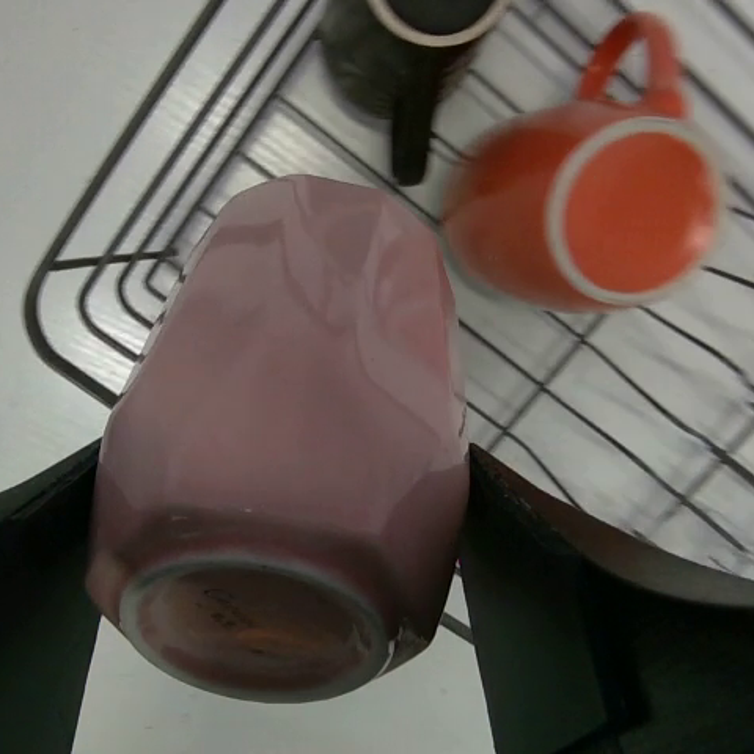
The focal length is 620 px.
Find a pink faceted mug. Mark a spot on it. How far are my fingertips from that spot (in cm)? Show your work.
Where the fingertips would meet: pixel (290, 454), depth ≈ 14.9 cm
Pink faceted mug: pixel (288, 456), depth ≈ 10.0 cm
Ahead = object depth - fingertip depth = 10.0 - 14.9 = -4.9 cm
Right of the fingertips ≈ 0.2 cm
Down from the fingertips ≈ -0.5 cm
Total distance = √(ahead² + right² + down²) = √((-4.9)² + 0.2² + (-0.5)²) = 4.9 cm
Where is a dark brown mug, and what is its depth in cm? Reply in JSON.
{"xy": [420, 38], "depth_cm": 19.6}
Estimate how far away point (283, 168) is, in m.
0.30
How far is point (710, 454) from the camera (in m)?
0.35
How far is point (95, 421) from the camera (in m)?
0.33
